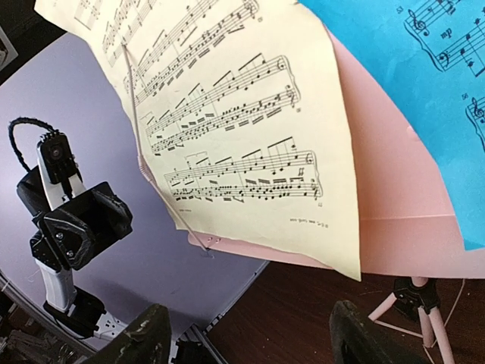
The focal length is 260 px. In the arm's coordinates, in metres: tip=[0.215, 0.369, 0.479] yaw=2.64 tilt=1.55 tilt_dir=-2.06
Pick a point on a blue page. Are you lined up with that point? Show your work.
Blue page: at (421, 48)
Spot straight below the gripper: below the image
Error right in the image ≈ 0.108 m
Error up in the image ≈ 0.022 m
Image right, in the arm's axes = (cos(yaw), sin(yaw)) = (cos(2.64), sin(2.64)) = (-0.877, 0.481)
Image up, in the arm's axes = (-sin(yaw), cos(yaw)) = (-0.481, -0.877)
Move = error right × image right + error up × image up = 0.108 × (-0.877, 0.481) + 0.022 × (-0.481, -0.877) = (-0.105, 0.033) m
Goal = tip + move = (0.215, 0.369) + (-0.105, 0.033) = (0.110, 0.402) m
Distance to move = √((-0.105)² + 0.033²) = 0.110 m
Lined up (within 0.02 m)? 0.110 ≥ 0.02, so no
